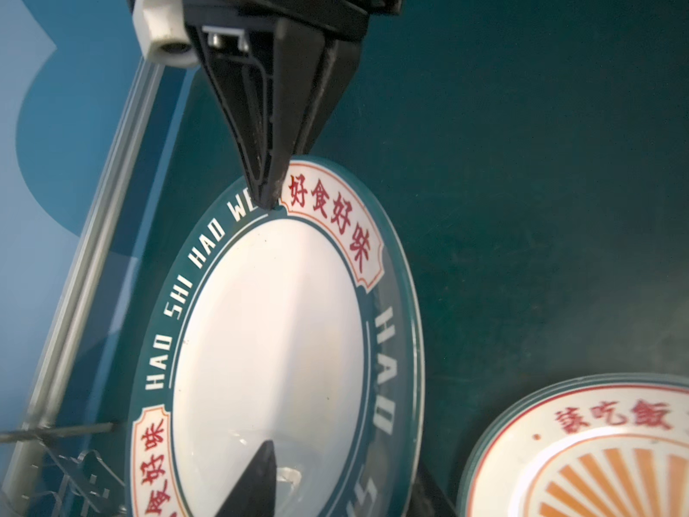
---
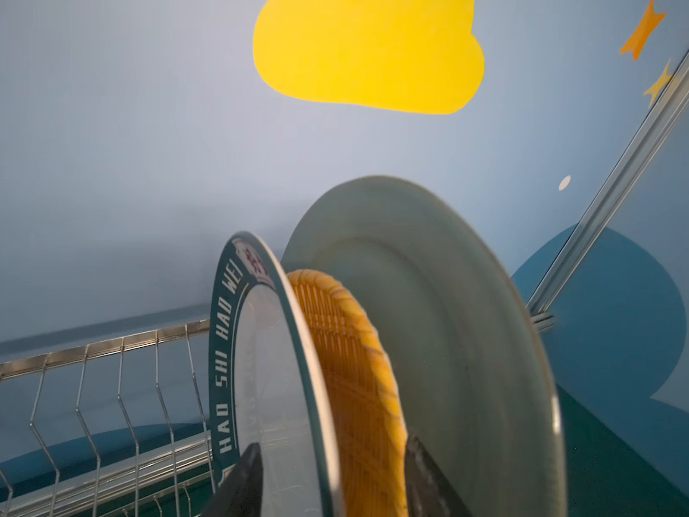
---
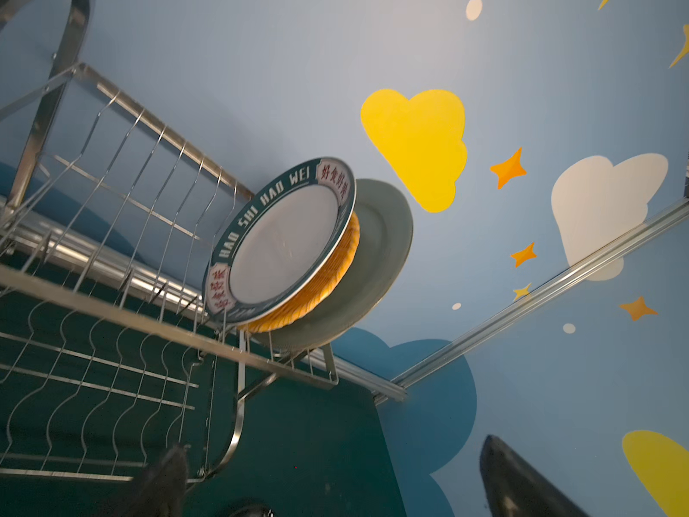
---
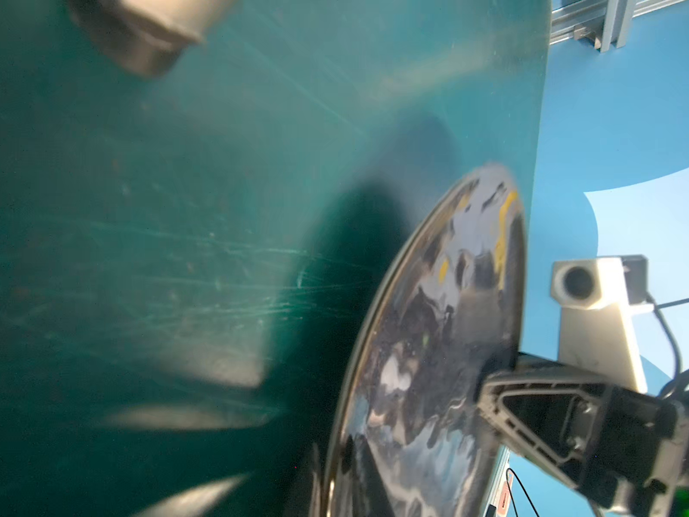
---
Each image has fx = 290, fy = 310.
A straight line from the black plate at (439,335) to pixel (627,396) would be 12.9 cm long.
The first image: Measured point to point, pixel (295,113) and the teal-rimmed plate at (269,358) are 10.8 cm apart.
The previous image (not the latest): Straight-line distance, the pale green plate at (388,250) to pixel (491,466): 21.7 cm.
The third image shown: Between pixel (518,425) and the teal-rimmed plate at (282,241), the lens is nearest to the teal-rimmed plate at (282,241).
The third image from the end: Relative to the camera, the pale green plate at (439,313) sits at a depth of 12.2 cm.
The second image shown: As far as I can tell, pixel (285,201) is 30.5 cm from the camera.
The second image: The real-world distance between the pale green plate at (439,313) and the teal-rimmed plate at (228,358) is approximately 15.6 cm.
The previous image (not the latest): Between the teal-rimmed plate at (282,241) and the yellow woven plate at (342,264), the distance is 8.6 cm.
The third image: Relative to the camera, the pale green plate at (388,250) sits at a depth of 29.0 cm.
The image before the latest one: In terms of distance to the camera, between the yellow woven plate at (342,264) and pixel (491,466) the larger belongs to the yellow woven plate at (342,264).
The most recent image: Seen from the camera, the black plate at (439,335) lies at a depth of 13.2 cm.
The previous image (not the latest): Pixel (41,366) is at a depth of 36.1 cm.
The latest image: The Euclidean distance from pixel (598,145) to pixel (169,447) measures 71.5 cm.
